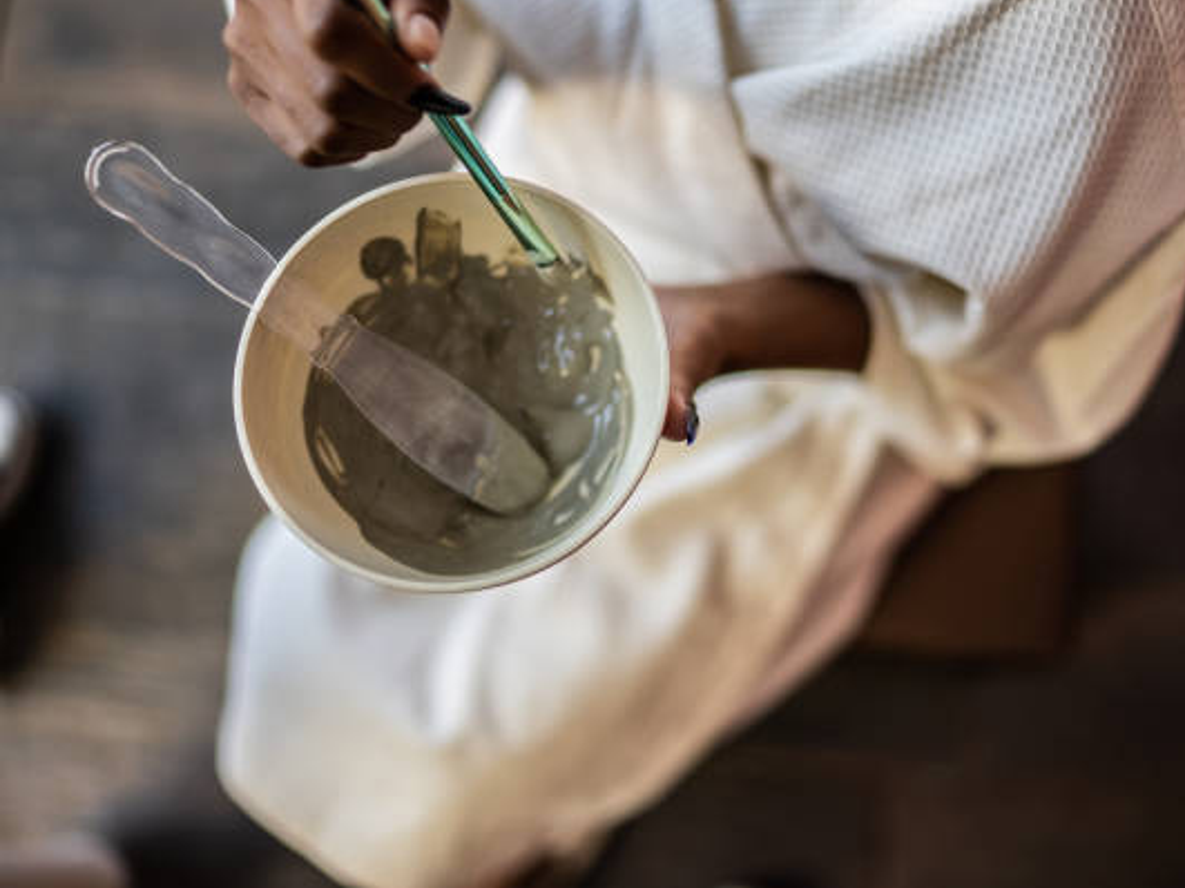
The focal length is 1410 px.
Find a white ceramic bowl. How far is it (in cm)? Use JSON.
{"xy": [344, 284], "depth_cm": 42.8}
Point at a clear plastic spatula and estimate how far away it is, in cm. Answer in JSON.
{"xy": [340, 342], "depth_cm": 42.7}
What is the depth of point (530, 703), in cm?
61.1
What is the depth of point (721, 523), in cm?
62.5
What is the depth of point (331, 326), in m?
0.423
